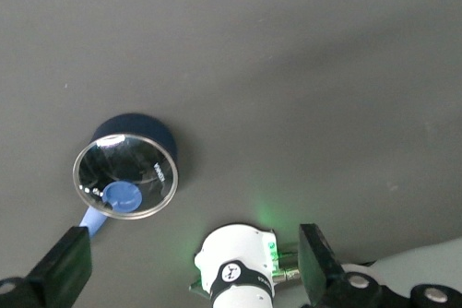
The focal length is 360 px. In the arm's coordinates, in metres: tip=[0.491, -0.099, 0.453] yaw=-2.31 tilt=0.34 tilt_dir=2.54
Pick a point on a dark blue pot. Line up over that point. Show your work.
Dark blue pot: pixel (142, 130)
Going straight down, the gripper lands at: (197, 35)
Error right in the picture: about -0.097 m
Error up in the picture: about -0.143 m
Picture right, in the arm's axes = (cos(yaw), sin(yaw)) = (cos(-2.31), sin(-2.31)) = (-0.674, -0.739)
Picture up, in the arm's axes = (-sin(yaw), cos(yaw)) = (0.739, -0.674)
Move = error right * picture right + error up * picture up = -0.097 * (-0.674, -0.739) + (-0.143) * (0.739, -0.674) = (-0.040, 0.168) m
Goal = tip + move = (0.491, -0.099) + (-0.040, 0.168) = (0.451, 0.069) m
Length of the move = sqrt((-0.040)^2 + 0.168^2) = 0.173 m
Lined up before the move (within 0.02 m)? 0.173 >= 0.02, so no
